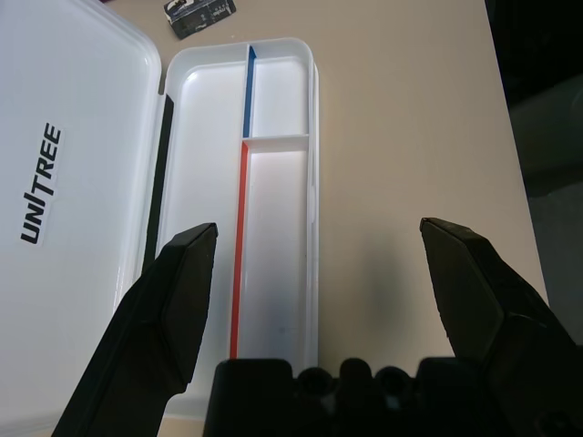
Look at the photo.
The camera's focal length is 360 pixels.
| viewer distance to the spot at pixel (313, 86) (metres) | 0.199 |
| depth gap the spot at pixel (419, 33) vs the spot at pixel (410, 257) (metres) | 0.035 |
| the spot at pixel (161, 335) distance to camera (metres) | 0.079 |
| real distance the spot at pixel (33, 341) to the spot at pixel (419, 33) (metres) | 0.246 |
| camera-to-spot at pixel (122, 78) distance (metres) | 0.187 |
